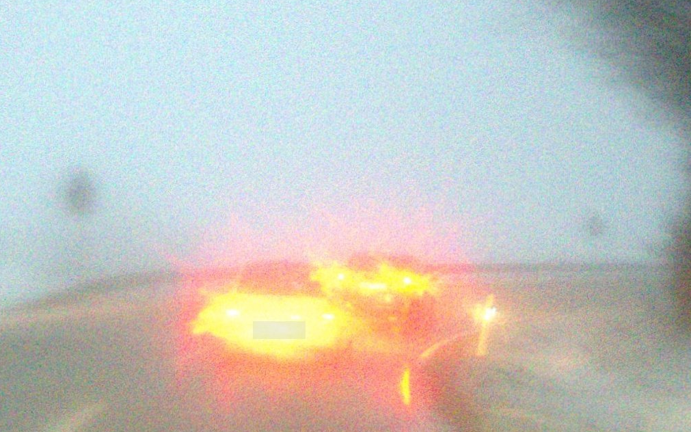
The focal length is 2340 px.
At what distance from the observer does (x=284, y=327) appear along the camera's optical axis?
29624mm

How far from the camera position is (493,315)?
36.3 m

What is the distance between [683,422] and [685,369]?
24.1 feet

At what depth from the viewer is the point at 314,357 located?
1167 inches

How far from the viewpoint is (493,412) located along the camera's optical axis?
2253 cm

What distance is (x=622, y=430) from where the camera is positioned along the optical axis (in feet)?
72.2

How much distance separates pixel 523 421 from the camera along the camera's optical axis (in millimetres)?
22201

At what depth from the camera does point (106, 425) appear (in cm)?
1995

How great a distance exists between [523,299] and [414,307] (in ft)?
25.6

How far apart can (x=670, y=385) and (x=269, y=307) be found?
509 cm

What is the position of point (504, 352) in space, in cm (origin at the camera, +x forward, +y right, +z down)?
(3626, 244, 209)

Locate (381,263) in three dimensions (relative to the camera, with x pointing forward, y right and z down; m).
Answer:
(44.10, 0.68, 0.89)

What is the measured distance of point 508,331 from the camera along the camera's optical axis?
36.4m

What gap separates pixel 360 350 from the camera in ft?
97.2

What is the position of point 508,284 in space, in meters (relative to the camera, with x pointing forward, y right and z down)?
(36.32, 2.52, 1.06)
